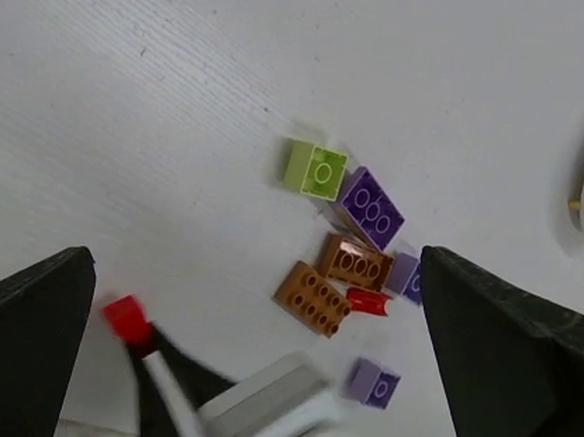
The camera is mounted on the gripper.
| the yellow-green lego @ column 315, row 170 L-R distance from jaws (centimetres; count right as positive) | 3 |
| remaining stroke from fingertips to the light purple lego @ column 403, row 281 (centimetres) | 14 |
| sideways move to the light purple lego @ column 403, row 281 (centimetres; positive means right) | 11 |
